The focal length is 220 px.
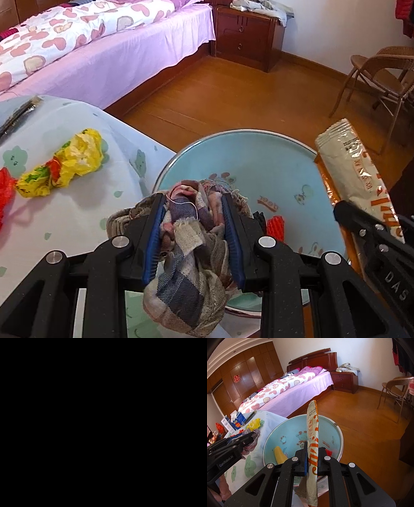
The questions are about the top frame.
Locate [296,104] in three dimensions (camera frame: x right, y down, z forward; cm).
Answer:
(62.1, -42.4, 139.9)

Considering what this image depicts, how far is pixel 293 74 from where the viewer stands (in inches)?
66.53

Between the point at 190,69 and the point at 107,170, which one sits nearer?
the point at 107,170

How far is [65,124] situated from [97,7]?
1496 millimetres

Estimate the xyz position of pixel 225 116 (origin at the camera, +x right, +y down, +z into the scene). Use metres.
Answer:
(0.109, -0.303, 1.276)

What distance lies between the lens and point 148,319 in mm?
133

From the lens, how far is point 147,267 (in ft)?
0.250

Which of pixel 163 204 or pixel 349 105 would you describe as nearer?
pixel 163 204

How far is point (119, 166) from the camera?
0.218 m

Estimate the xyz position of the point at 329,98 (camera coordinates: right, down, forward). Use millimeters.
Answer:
(958, -517, 1488)

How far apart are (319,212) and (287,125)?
1082 mm

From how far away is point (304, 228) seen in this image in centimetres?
30.4

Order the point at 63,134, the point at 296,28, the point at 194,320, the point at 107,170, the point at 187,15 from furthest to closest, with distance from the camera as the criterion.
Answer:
the point at 296,28 > the point at 187,15 > the point at 63,134 > the point at 107,170 > the point at 194,320

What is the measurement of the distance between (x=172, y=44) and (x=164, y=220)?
57.27 inches

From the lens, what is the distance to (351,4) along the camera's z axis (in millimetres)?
1169

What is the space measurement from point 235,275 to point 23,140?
0.318m

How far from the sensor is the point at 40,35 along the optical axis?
72.7cm

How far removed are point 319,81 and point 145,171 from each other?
1835mm

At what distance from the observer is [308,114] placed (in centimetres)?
133.3

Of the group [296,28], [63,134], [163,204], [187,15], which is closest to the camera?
[163,204]

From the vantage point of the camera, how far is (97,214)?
17.9 centimetres

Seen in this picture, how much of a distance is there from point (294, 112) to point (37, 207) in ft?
4.725

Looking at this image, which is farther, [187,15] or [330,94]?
[330,94]
